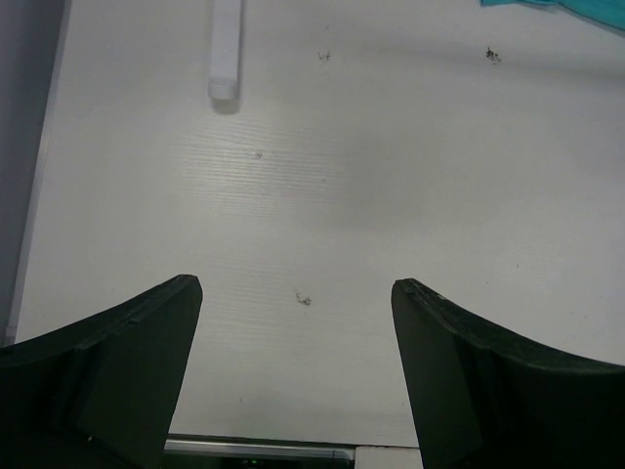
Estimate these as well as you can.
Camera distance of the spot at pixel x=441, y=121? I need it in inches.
16.7 in.

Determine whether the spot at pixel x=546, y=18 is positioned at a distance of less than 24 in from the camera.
Yes.

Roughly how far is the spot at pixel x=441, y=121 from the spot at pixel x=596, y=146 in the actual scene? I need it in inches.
7.2 in.

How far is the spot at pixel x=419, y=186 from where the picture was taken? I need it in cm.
41.6 cm.

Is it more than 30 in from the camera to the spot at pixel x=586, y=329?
No.

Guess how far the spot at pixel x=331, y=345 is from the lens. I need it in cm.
39.3 cm.

